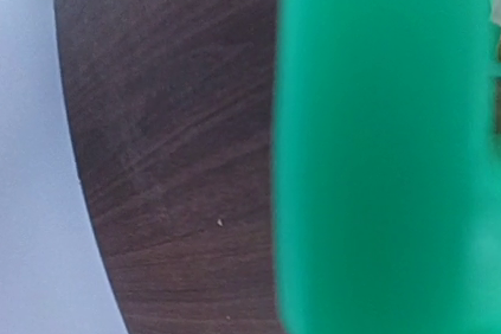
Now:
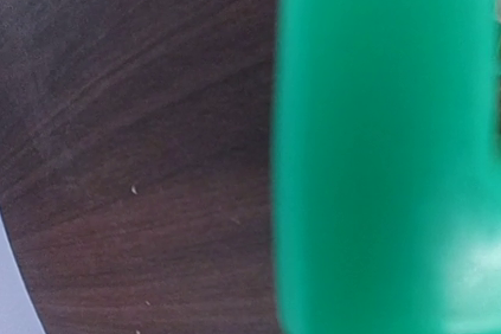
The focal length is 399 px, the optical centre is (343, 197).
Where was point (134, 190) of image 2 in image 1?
[220, 222]
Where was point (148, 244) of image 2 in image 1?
[231, 268]
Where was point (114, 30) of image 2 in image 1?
[199, 85]
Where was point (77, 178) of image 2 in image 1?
[168, 209]
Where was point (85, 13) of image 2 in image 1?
[173, 69]
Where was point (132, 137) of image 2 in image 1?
[218, 179]
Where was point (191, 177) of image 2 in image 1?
[270, 214]
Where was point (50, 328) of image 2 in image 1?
out of view
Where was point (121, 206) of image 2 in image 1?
[208, 235]
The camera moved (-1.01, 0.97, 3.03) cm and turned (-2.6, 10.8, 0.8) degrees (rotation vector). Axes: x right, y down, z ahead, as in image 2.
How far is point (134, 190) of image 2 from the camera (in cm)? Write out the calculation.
Same point in image 1: (220, 222)
Lens distortion: too large to triangulate
Estimated depth: about 18.0 cm
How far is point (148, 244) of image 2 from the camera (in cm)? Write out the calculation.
Same point in image 1: (231, 268)
Lens distortion: too large to triangulate
Estimated depth: about 18.5 cm
